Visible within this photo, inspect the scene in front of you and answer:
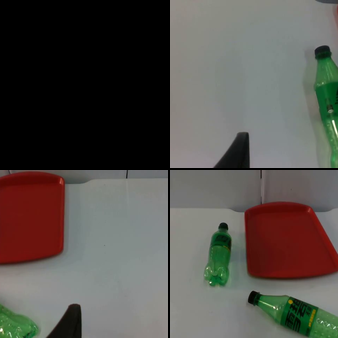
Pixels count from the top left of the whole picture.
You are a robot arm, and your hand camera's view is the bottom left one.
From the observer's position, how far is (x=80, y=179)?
0.75m

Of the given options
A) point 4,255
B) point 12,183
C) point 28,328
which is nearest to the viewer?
point 28,328

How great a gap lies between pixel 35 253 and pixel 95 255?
14.4 cm

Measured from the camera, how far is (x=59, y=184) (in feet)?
2.35

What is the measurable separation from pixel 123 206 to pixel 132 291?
28.9cm

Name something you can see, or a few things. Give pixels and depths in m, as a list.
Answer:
- tray (20, 215): 0.622 m

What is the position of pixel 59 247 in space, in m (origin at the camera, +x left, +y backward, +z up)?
(0.060, -0.517, 0.015)

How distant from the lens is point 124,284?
1.476ft

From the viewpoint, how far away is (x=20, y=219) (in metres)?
0.61

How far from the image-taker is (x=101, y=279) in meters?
0.46

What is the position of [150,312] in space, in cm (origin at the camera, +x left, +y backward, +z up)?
(-12.7, -40.4, -11.2)

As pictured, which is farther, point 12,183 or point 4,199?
point 12,183

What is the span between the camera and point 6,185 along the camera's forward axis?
0.73m

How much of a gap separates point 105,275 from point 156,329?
0.15m

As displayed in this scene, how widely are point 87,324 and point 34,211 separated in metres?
0.38

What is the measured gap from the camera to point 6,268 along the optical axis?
0.50 metres

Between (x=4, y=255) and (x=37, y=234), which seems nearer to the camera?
(x=4, y=255)

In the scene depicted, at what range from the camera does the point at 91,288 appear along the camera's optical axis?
447 mm
